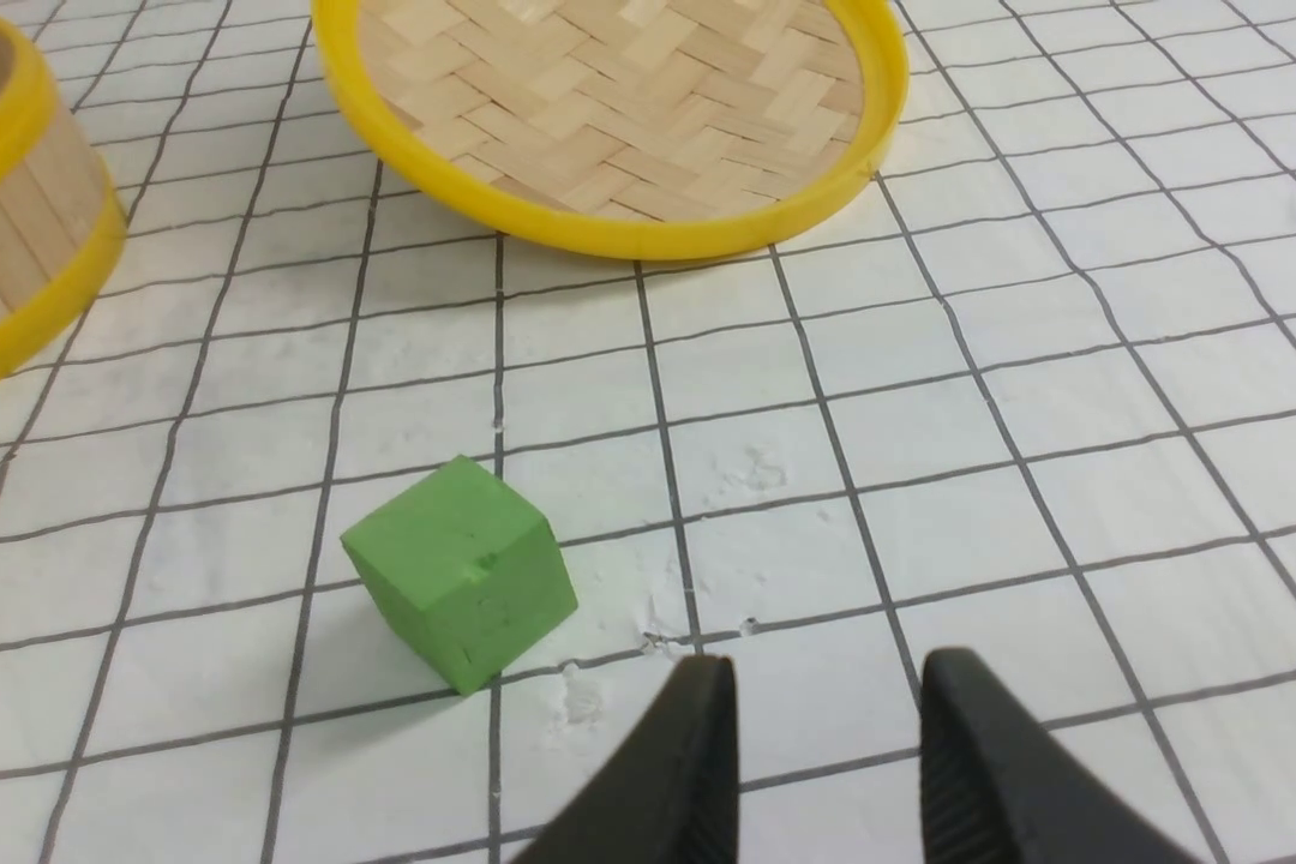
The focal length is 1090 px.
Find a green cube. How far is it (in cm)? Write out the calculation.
Location: (453, 550)
Edges: (406, 490), (526, 649)
Apparent span = sqrt((526 - 406)**2 + (649 - 490)**2) = 199 px
Real span ~ 4.7 cm
Distance from the camera = focal length * real span / apparent span = 1090 * 4.7 / 199 = 25.7 cm
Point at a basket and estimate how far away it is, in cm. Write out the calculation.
Location: (655, 130)
Edges: (357, 129), (892, 129)
Apparent span = 892 - 357 = 535 px
Real span ~ 19.1 cm
Distance from the camera = focal length * real span / apparent span = 1090 * 19.1 / 535 = 38.9 cm
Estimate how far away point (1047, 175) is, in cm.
40.4
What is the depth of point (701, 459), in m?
0.31
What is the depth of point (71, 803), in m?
0.24
